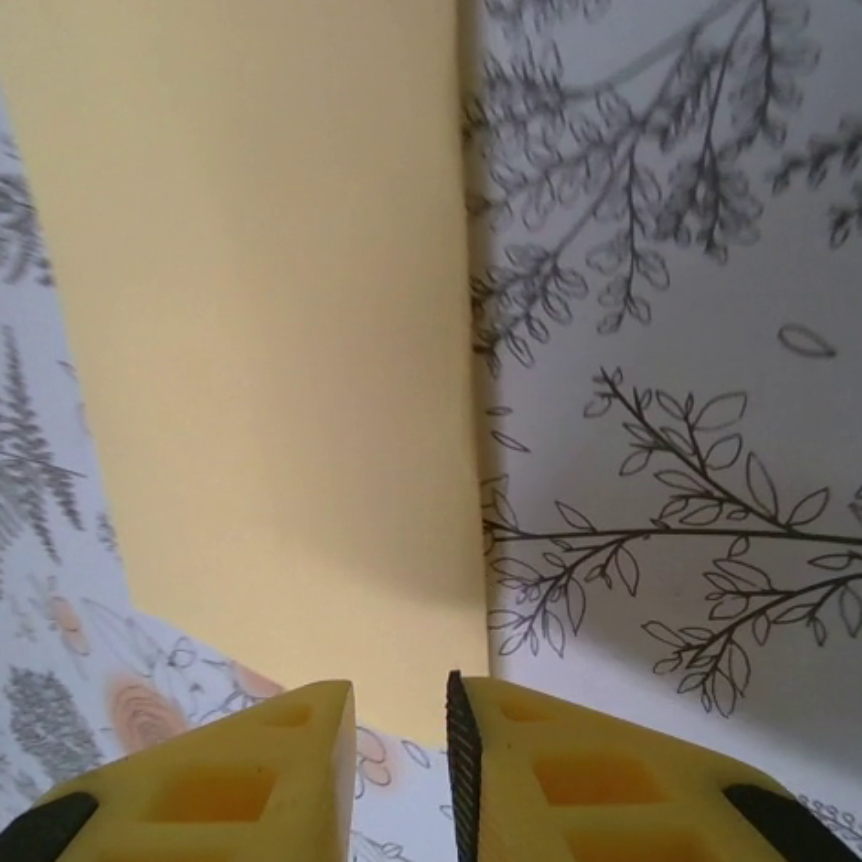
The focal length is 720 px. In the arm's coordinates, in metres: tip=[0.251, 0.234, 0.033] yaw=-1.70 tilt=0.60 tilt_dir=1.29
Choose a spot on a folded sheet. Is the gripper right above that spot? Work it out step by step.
Folded sheet: at (264, 330)
Going straight down, the gripper lands at: (485, 625)
Gap right in the image ≈ -0.040 m
Gap up in the image ≈ 0.042 m
Image right, in the arm's axes = (cos(yaw), sin(yaw)) = (cos(-1.70), sin(-1.70)) = (-0.129, -0.992)
Image up, in the arm's axes = (-sin(yaw), cos(yaw)) = (0.992, -0.129)
Move = gap right × image right + gap up × image up = -0.040 × (-0.129, -0.992) + 0.042 × (0.992, -0.129) = (0.047, 0.034) m
Target = tip + move = (0.251, 0.234) + (0.047, 0.034) = (0.298, 0.268) m
Distance to move = √(0.047² + 0.034²) = 0.058 m
Lined up (within 0.02 m)? 0.058 ≥ 0.02, so no
